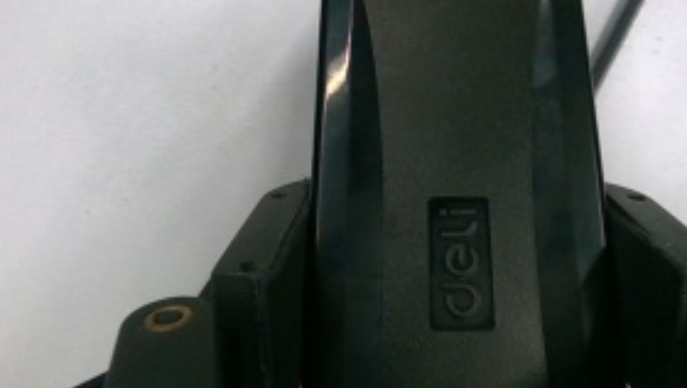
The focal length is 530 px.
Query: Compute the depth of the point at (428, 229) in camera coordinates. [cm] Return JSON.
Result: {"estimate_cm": 7.7}
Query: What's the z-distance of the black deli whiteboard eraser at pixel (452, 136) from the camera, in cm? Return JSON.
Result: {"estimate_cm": 8.1}
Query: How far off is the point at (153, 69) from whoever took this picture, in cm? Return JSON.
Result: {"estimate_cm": 15.0}
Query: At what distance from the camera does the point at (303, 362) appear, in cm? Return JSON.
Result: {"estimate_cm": 7.8}
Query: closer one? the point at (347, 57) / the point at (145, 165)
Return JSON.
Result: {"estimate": "point at (347, 57)"}
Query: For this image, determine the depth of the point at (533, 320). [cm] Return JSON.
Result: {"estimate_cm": 7.2}
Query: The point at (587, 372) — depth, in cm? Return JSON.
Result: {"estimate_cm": 6.9}
